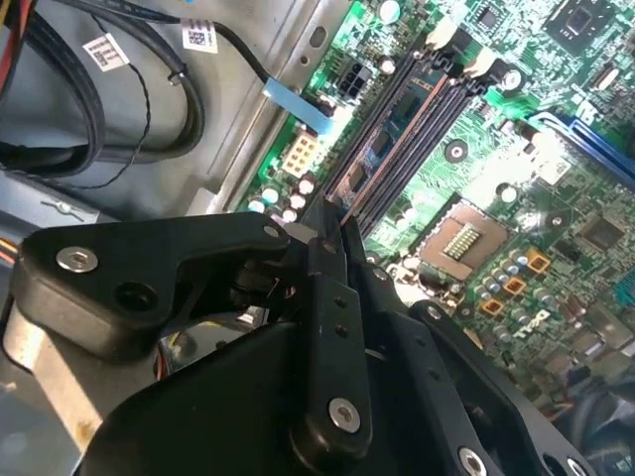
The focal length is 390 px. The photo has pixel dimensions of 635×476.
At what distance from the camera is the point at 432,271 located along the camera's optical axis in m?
0.23

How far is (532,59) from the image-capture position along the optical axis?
0.17 m

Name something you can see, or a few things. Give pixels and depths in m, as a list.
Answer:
- ram [391, 135]: 0.184 m

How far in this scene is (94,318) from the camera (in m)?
0.06

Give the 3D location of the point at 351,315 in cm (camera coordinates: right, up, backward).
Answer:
(0.8, -1.8, -8.9)

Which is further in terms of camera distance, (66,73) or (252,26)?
(252,26)

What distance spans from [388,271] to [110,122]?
0.17 m

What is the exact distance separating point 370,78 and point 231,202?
0.10 meters

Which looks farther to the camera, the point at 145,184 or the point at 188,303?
the point at 145,184

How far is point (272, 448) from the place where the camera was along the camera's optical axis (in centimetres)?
6.0

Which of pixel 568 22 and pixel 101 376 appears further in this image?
pixel 568 22

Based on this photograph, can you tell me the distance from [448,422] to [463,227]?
0.530 ft

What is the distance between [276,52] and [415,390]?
16.3 cm

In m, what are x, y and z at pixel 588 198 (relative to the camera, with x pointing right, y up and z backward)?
(0.147, 0.021, -0.210)

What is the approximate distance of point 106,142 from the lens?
199 mm

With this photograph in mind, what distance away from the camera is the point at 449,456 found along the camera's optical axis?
2.46 inches

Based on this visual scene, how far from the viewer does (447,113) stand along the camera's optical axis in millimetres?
180

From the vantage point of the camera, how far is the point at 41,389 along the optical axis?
70mm
